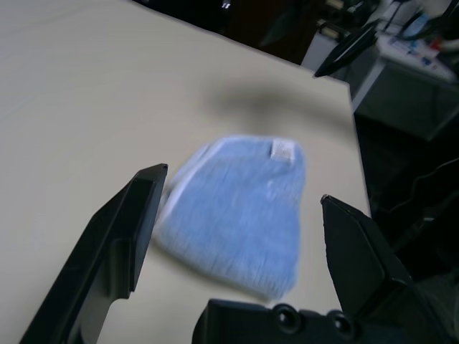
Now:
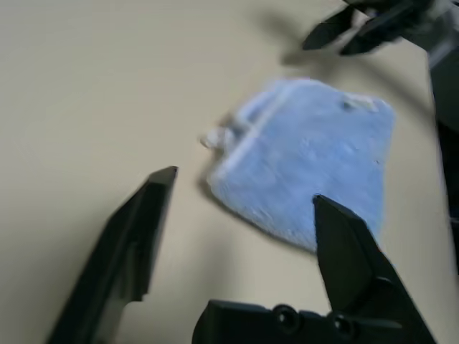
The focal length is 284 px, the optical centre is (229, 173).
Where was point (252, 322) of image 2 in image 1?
on the gripper
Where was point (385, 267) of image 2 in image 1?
on the gripper
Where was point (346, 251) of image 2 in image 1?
on the gripper
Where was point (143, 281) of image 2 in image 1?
on the gripper
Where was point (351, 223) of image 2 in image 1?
on the gripper
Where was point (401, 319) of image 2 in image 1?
on the gripper
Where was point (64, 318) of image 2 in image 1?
on the gripper
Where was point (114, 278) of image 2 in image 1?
on the gripper
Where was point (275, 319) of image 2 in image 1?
on the gripper
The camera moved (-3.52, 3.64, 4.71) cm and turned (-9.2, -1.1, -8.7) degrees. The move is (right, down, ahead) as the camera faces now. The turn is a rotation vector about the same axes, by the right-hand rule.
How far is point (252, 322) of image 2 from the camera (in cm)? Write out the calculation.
Same point in image 1: it moves with the camera, so can't triangulate
Estimated depth ≈ 6.2 cm
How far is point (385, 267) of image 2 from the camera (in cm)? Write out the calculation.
Same point in image 1: it moves with the camera, so can't triangulate
Estimated depth ≈ 8.6 cm
